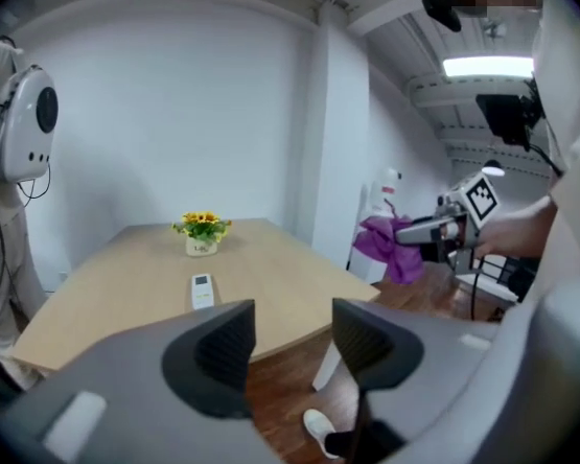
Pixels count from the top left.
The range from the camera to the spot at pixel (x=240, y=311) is 9.6 cm.
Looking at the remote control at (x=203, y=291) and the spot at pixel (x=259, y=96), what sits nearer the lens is the remote control at (x=203, y=291).
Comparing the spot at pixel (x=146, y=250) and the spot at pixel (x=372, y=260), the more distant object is the spot at pixel (x=372, y=260).
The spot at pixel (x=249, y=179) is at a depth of 103.7 cm.
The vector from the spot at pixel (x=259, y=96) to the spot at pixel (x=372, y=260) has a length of 166.5 cm.
